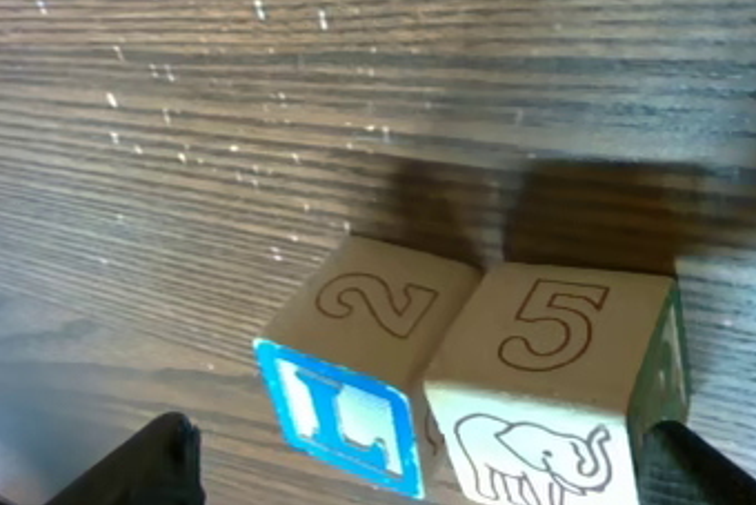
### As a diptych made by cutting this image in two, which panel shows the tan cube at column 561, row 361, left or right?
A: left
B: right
B

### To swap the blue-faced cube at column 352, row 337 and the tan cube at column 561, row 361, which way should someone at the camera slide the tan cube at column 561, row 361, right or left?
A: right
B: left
B

